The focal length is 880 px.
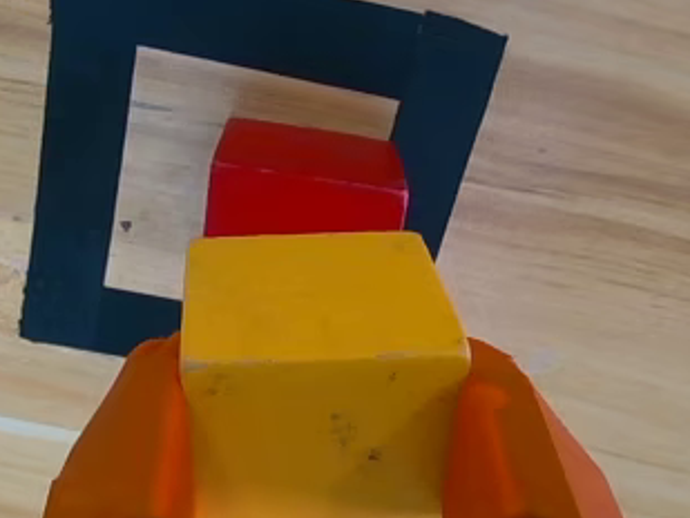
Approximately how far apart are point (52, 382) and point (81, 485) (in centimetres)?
14.0

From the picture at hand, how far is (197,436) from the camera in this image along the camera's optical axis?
0.128 metres

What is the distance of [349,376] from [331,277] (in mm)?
20

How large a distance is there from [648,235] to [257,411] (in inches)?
5.32

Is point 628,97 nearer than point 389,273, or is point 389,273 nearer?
point 389,273

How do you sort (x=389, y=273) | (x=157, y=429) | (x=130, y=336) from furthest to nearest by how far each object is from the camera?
(x=130, y=336)
(x=389, y=273)
(x=157, y=429)

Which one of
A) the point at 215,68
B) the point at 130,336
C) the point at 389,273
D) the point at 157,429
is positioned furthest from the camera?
the point at 130,336

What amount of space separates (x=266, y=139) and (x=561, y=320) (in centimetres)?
9.4

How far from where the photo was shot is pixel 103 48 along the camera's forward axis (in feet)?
0.664

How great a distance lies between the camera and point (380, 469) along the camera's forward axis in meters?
0.135

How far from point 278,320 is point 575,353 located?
131mm

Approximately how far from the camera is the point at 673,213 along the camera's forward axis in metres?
0.223

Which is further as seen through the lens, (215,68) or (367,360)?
(215,68)

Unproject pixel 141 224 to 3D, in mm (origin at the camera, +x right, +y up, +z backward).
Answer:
(-51, 9, -219)

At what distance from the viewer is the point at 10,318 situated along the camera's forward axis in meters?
0.227

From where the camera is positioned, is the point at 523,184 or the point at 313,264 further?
the point at 523,184

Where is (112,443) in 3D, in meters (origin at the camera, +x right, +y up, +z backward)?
(-0.030, -0.024, -0.111)

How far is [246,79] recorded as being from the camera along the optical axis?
8.13 inches

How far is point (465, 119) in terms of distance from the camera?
0.696 feet

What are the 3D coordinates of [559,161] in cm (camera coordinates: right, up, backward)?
(5.1, 2.3, -21.7)

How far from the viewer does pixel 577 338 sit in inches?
9.27

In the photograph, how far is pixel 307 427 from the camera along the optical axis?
129 mm

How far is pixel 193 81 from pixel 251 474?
4.20 inches
